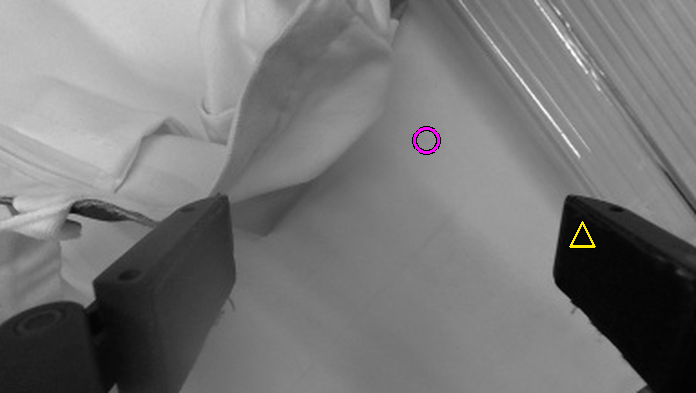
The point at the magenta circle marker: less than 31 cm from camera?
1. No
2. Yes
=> 2.
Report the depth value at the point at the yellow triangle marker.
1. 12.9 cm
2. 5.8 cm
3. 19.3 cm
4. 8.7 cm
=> 4.
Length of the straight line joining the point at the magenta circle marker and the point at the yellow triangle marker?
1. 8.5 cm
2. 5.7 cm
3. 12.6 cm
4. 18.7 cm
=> 3.
